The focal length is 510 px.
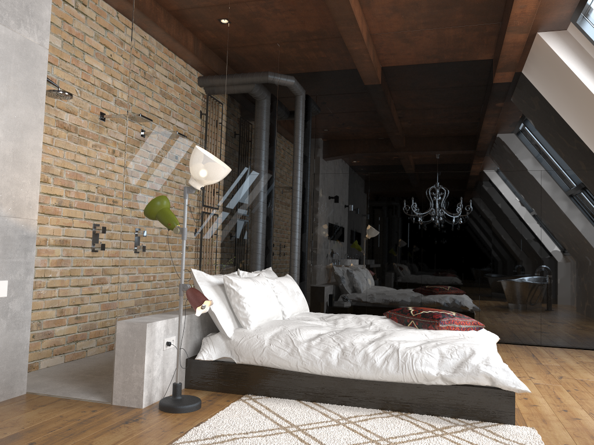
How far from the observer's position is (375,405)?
3.13 m

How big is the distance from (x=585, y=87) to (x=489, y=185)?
1.53 meters

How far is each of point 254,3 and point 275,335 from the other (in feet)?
10.8

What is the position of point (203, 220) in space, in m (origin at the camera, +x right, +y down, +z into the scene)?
(-0.76, -0.02, 4.20)

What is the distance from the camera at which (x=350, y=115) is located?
21.7ft

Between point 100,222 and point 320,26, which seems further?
point 320,26

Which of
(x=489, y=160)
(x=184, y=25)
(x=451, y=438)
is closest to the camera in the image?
(x=451, y=438)

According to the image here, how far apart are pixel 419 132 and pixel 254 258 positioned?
8.72ft

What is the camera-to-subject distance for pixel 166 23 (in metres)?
3.61

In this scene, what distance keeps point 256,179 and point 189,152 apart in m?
1.42

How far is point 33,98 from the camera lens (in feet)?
10.7

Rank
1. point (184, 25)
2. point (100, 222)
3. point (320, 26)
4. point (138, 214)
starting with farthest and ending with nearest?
point (320, 26) → point (100, 222) → point (184, 25) → point (138, 214)

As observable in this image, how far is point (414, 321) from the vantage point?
4.09 m

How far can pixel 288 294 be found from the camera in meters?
4.44

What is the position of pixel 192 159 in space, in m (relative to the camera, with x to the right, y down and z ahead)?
(-0.62, -0.38, 3.07)

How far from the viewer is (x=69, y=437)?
2.51 m

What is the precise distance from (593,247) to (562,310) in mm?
778

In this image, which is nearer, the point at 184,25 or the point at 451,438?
the point at 451,438

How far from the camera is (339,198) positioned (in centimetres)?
658

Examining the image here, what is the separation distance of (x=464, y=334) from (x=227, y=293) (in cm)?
171

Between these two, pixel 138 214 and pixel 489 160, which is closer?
pixel 138 214

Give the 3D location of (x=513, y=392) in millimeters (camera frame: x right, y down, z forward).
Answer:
(1230, 967, 2921)

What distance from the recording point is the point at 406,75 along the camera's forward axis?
6448 millimetres
